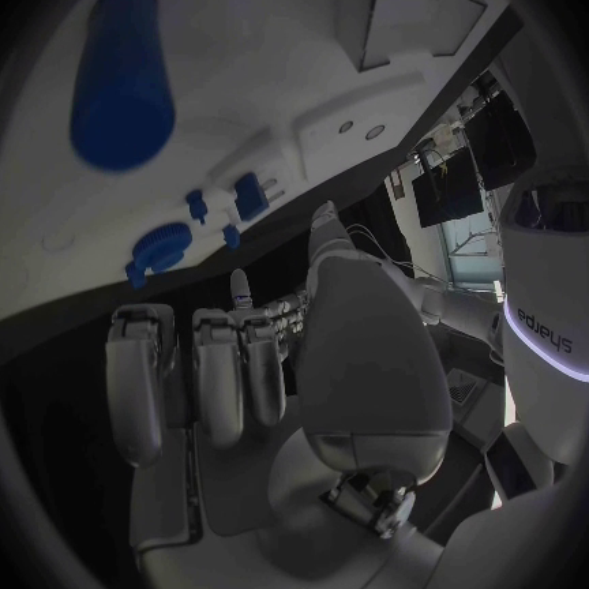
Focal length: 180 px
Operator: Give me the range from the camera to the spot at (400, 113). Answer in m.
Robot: Approximately 0.128m
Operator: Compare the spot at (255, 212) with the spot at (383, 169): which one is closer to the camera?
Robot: The spot at (255, 212)
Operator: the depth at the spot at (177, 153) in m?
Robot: Approximately 0.076m
